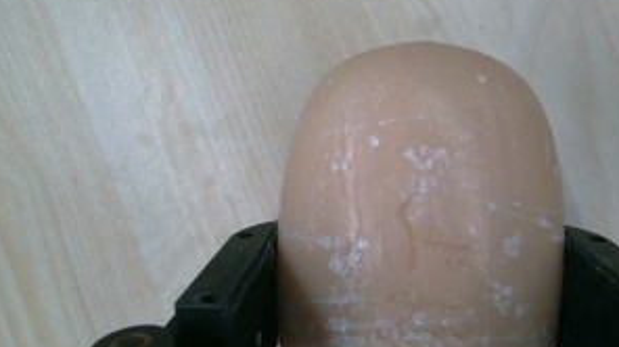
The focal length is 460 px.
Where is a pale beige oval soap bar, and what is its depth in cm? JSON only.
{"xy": [421, 241], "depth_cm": 6.8}
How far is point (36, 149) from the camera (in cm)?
14.1
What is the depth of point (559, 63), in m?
0.14
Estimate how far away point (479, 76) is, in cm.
7.4
